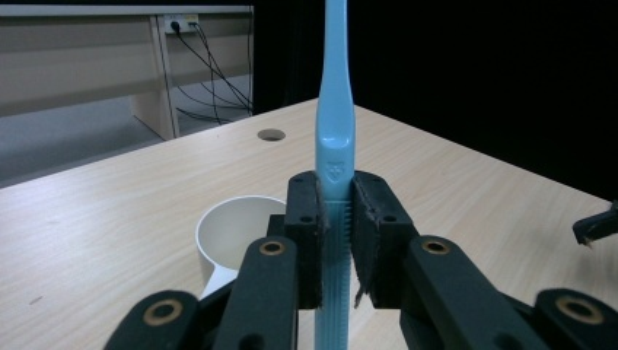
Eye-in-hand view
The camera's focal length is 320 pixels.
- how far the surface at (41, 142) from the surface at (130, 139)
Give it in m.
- Roughly 0.428 m.
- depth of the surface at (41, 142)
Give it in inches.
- Roughly 67.1 in.
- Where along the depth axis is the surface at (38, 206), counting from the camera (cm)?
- Roughly 35.2 cm.
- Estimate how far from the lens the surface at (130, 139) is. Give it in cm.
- Roughly 187.1 cm.
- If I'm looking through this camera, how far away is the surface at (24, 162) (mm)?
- Roughly 1547 mm.
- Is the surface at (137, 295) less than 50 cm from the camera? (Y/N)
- Y.
